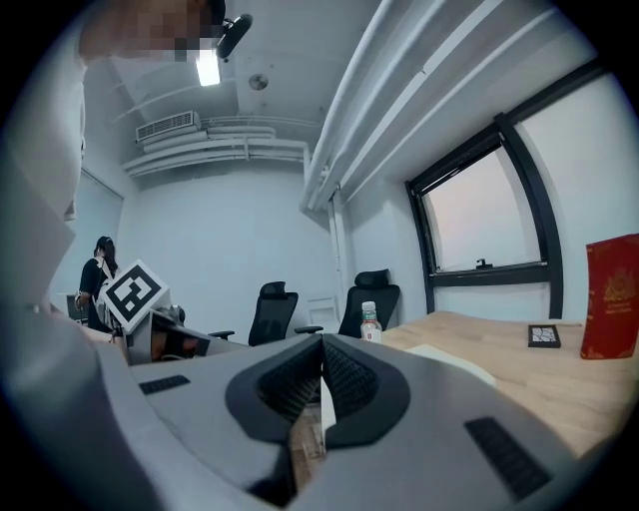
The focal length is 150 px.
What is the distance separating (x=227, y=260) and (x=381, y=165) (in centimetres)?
210.9

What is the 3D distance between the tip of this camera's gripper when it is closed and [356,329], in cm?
120.1

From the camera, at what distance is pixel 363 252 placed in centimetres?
163.1

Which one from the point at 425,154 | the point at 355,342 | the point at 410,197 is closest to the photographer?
the point at 355,342

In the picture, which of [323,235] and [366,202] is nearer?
[366,202]

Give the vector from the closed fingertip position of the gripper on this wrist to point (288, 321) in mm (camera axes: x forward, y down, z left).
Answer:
(1146, 514, 290)

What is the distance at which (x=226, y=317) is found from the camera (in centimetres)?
172.0

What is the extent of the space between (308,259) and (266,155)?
1.61m

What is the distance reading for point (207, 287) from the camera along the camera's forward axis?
1.71 metres

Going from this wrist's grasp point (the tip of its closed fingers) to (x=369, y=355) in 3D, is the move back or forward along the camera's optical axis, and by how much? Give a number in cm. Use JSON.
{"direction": "back", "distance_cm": 3.9}

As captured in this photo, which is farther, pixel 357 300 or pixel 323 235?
pixel 323 235

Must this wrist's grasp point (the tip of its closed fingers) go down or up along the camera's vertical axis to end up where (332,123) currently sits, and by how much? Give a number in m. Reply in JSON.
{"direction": "up", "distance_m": 0.943}

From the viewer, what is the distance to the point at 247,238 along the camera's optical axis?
1928 mm

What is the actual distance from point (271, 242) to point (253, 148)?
1.38 m

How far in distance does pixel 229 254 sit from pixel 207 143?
155.6 centimetres

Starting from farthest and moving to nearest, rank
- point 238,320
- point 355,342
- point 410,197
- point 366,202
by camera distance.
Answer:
point 238,320 → point 366,202 → point 410,197 → point 355,342

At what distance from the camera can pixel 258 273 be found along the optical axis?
190.3cm

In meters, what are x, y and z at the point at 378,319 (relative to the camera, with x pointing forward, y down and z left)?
(1.034, 0.462, -0.424)

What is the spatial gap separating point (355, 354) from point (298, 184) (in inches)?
98.16

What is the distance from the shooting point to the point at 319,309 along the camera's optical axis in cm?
198.1

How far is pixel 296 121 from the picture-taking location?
1.67 meters

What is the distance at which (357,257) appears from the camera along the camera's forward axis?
5.801ft

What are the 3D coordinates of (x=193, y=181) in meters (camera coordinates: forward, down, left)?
(1.813, -1.222, 2.048)

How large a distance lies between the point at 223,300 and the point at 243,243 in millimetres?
821

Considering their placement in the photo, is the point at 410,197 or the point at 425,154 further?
the point at 410,197

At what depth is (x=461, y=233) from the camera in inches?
33.87

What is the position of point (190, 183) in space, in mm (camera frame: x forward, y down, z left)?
(1797, -1189, 2092)
